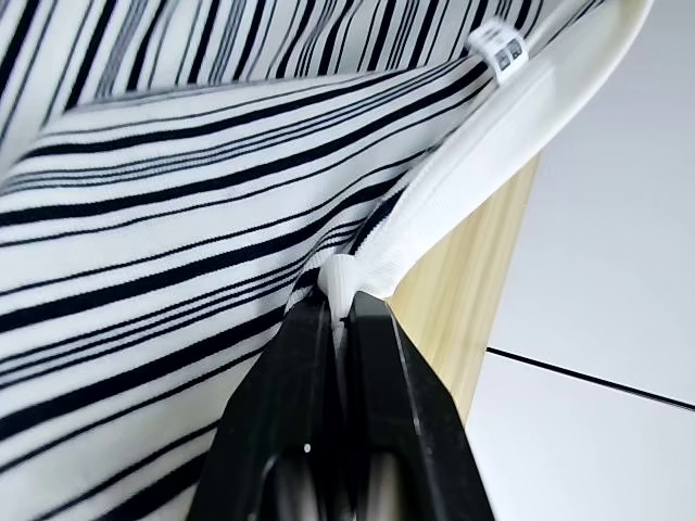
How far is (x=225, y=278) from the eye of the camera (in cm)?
9.2

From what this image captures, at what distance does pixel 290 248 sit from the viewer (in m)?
0.103

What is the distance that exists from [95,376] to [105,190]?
45mm

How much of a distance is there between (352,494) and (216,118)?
105 millimetres

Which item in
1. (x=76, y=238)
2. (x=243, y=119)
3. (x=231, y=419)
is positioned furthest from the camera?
(x=243, y=119)

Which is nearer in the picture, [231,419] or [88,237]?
[231,419]

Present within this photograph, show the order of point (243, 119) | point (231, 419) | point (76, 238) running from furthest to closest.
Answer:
1. point (243, 119)
2. point (76, 238)
3. point (231, 419)

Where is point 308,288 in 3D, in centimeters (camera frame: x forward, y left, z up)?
(8.8, 1.0, -0.3)

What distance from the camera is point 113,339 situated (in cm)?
7.7

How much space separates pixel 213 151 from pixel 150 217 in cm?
2.8

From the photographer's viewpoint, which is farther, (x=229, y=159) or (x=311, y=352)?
(x=229, y=159)

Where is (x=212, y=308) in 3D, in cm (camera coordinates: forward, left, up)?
(8.9, 3.6, -0.8)

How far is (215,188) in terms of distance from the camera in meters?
0.098

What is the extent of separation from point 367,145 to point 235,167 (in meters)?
0.050

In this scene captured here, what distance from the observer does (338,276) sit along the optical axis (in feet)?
0.271

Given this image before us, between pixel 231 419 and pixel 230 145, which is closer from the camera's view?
pixel 231 419

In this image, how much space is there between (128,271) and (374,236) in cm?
6.4

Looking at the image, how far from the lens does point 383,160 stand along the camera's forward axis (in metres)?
0.121

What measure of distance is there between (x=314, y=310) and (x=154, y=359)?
0.136ft

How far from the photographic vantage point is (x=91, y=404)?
7.3 centimetres

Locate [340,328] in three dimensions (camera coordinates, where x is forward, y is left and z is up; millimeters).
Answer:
(77, 1, -12)

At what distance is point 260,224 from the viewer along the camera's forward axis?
0.331ft

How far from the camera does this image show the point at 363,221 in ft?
0.341
